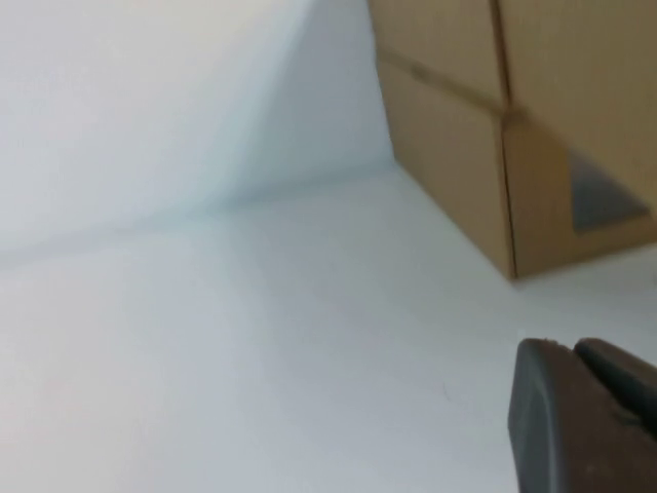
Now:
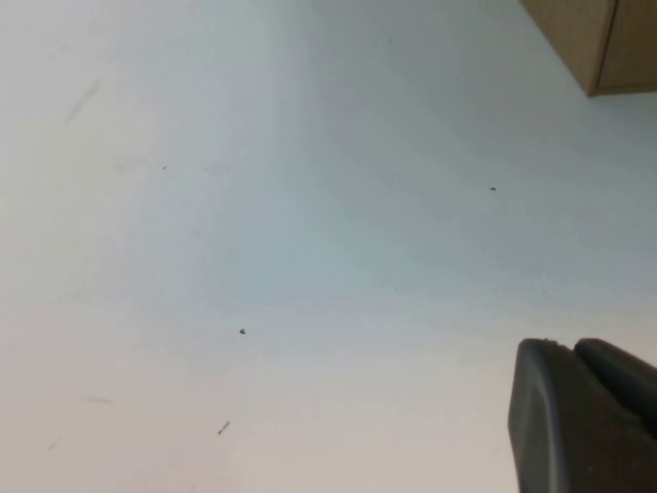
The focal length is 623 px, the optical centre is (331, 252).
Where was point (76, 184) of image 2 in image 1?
out of view
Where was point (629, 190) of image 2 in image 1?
hidden
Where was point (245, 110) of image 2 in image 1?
[218, 383]
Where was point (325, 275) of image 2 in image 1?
out of view
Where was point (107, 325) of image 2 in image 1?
out of view
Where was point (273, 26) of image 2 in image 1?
[231, 290]
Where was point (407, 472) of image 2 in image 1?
out of view
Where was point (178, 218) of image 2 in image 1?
out of view
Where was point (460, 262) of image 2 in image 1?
out of view
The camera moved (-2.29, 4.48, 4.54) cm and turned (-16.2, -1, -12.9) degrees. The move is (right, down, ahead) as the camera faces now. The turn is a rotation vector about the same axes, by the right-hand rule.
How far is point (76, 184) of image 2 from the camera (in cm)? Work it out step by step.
In image 1: out of view, so can't triangulate
Estimated depth ≈ 40.2 cm
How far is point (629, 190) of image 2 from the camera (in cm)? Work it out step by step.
In image 1: hidden, so can't triangulate
Estimated depth ≈ 34.9 cm
